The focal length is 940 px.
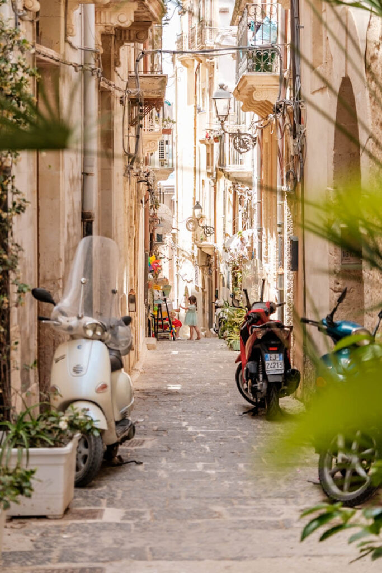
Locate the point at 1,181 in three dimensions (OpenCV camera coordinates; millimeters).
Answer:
(-1143, -637, 5711)

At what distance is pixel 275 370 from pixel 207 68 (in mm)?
33146

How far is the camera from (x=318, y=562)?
16.3ft

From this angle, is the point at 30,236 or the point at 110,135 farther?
the point at 110,135

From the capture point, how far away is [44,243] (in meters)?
9.43

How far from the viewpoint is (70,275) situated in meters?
7.20

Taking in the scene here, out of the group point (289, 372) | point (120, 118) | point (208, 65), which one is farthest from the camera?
point (208, 65)

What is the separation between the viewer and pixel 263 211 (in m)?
17.3

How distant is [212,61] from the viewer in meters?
39.3

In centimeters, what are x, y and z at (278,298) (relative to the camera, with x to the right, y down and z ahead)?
(129, 18, 1389)

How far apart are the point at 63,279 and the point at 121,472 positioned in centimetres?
294

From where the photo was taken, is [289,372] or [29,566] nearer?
[29,566]

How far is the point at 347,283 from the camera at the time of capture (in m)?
9.80

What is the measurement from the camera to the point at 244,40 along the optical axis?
1641cm

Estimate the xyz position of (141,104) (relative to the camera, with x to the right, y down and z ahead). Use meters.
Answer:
(-0.81, -3.00, 15.57)

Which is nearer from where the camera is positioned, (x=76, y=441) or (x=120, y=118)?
(x=76, y=441)

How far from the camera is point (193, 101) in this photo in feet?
148

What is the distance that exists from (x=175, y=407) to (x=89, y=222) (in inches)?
93.8

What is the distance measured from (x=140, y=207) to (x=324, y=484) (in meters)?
14.1

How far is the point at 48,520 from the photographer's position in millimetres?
5746

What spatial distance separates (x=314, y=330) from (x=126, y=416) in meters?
2.31

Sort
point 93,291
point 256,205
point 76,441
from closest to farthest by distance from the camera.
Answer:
point 76,441
point 93,291
point 256,205

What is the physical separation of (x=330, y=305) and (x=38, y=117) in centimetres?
866
